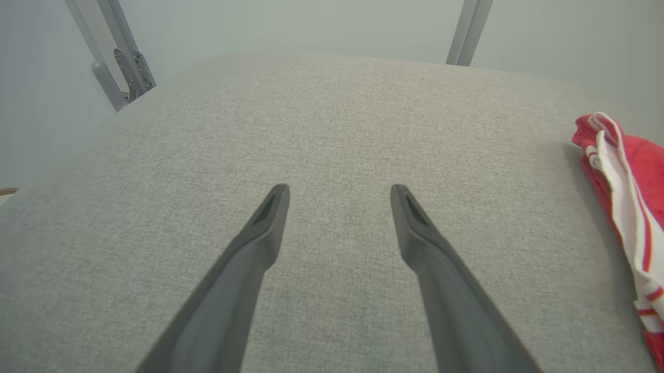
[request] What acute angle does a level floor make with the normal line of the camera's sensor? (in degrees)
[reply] 51°.
